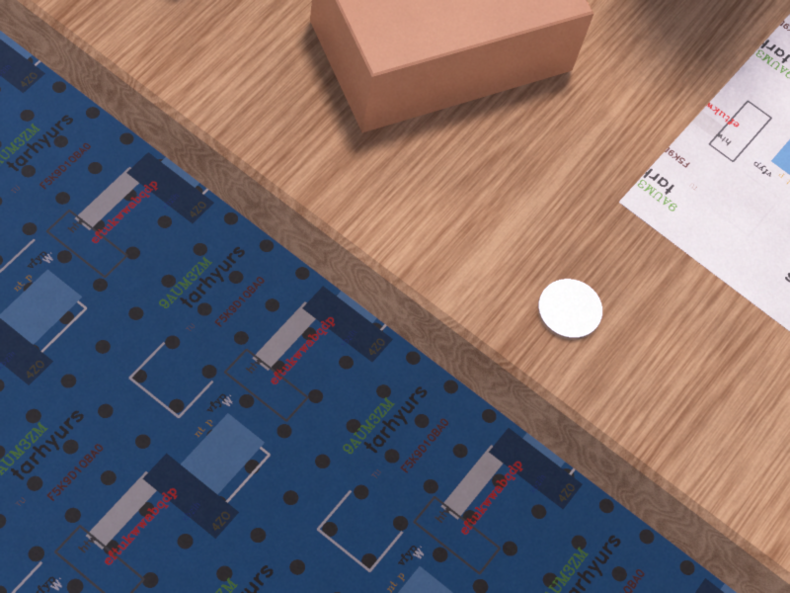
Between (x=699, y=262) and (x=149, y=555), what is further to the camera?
(x=149, y=555)

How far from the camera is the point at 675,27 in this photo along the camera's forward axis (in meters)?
0.486

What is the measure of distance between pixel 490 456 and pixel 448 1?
850 millimetres

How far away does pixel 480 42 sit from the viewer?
43.7cm

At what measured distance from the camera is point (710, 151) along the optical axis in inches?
18.36

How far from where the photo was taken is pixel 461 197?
0.449 m

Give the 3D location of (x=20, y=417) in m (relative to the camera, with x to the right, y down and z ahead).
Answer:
(-0.304, 0.098, 1.228)

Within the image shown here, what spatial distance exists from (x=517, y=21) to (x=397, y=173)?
57 millimetres

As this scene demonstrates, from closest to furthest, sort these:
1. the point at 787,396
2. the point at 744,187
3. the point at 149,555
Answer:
the point at 787,396, the point at 744,187, the point at 149,555

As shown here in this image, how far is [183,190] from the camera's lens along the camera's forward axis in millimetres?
1337

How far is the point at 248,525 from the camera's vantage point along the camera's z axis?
1.211 meters

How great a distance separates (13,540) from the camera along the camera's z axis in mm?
1184

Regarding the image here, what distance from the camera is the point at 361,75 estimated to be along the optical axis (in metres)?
0.437

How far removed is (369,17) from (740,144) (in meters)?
0.123

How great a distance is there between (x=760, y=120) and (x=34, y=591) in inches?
33.34

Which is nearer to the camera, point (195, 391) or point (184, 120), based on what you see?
point (184, 120)

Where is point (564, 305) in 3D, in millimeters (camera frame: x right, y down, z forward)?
(49, 3, 435)
